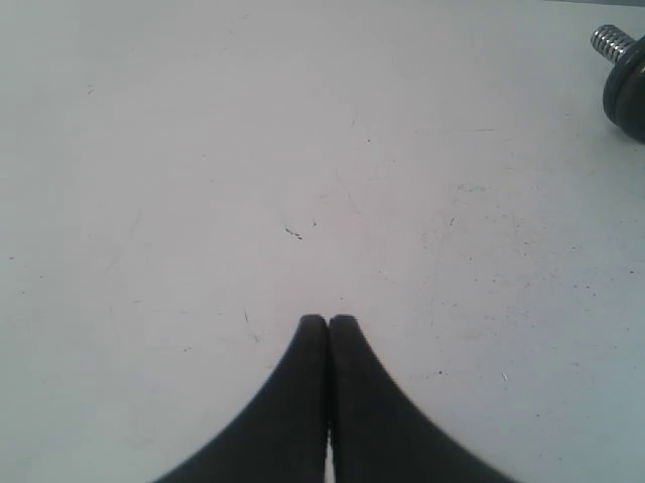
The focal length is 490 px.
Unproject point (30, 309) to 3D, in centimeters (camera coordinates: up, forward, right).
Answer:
(-5.1, 28.1, -16.2)

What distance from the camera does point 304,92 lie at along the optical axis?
452 mm

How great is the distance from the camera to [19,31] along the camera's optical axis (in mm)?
515

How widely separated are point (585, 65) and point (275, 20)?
13.04 inches

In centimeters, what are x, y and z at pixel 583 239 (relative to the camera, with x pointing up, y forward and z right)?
(-1.4, 33.0, 17.3)

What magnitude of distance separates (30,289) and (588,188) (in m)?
0.38

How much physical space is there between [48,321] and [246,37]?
1.188 feet

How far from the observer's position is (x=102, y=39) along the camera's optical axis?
0.51 m

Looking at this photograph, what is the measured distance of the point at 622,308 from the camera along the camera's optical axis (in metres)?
0.29

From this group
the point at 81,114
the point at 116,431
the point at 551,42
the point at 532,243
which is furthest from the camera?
the point at 551,42

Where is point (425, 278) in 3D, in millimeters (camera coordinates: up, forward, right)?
(-36, 302, 64)

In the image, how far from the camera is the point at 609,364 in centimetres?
26.6

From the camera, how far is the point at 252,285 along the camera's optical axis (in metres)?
0.29

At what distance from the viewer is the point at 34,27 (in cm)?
52.4

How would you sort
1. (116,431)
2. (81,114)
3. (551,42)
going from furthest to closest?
(551,42) > (81,114) > (116,431)

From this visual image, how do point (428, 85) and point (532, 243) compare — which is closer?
point (532, 243)

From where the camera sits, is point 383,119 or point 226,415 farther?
point 383,119

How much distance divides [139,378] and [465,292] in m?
0.19

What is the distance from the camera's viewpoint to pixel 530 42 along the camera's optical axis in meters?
0.55

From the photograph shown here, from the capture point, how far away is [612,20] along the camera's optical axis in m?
0.60

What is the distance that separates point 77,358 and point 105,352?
1.4cm

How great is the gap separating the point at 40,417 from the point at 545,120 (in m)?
0.42

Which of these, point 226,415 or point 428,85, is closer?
point 226,415
